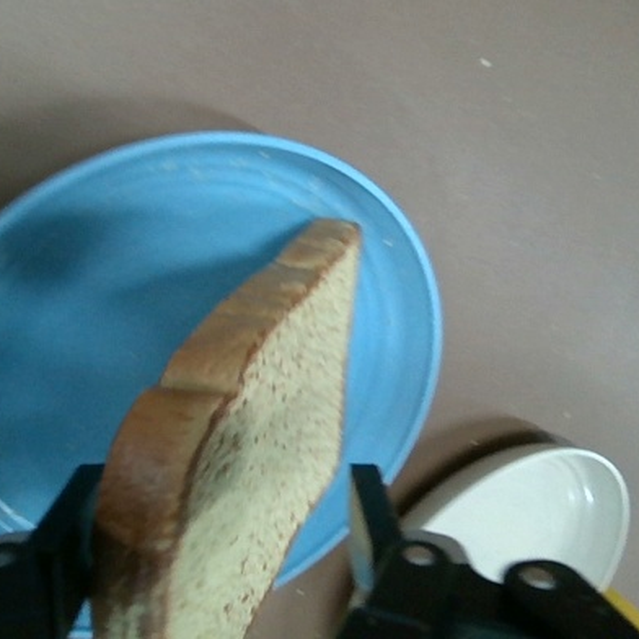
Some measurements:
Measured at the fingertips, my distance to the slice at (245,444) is 37mm.
